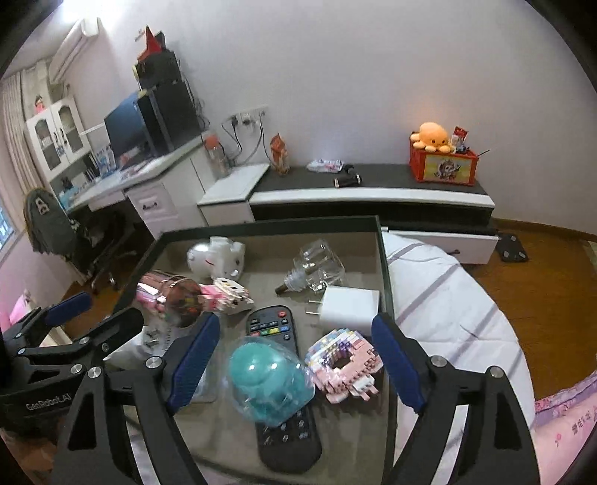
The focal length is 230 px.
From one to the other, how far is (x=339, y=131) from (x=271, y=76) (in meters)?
0.468

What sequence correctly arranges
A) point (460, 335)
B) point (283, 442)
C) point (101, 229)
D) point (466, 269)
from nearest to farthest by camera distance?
point (283, 442)
point (460, 335)
point (466, 269)
point (101, 229)

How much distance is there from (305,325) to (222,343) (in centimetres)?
8.5

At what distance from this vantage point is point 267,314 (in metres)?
0.213

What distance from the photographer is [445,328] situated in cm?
17.2

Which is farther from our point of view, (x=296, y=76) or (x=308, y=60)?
(x=296, y=76)

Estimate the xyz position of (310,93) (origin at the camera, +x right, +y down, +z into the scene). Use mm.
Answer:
(80, -815, 946)

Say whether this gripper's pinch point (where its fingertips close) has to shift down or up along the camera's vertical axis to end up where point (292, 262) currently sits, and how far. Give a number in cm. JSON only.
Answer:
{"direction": "up", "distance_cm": 2.9}

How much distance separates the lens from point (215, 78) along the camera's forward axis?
3.073ft

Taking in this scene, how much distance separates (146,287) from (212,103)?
1306 millimetres

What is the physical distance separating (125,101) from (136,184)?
2.282 feet

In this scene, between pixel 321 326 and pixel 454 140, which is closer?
pixel 321 326

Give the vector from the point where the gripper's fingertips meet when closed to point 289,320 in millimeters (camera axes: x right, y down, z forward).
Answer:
(-6, 22, 74)

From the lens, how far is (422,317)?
187 millimetres

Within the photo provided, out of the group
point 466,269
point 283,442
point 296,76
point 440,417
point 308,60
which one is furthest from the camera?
point 466,269

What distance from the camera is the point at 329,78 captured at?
2.847ft

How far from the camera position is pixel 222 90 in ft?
3.252

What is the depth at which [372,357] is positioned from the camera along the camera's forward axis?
152mm

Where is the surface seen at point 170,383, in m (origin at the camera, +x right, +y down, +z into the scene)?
(-0.041, 0.043, 0.060)

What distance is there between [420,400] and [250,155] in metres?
1.400

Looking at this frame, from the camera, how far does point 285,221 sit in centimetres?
24.5

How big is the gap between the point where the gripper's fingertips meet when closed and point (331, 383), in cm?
6.1

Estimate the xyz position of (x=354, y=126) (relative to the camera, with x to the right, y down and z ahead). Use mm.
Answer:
(308, -666, 1027)

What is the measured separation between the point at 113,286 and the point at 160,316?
1.827 meters

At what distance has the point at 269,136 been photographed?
3.815 feet

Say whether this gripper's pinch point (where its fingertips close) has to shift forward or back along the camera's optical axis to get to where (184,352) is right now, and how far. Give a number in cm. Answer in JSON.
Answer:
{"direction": "back", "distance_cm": 5.4}

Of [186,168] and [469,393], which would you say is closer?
[469,393]
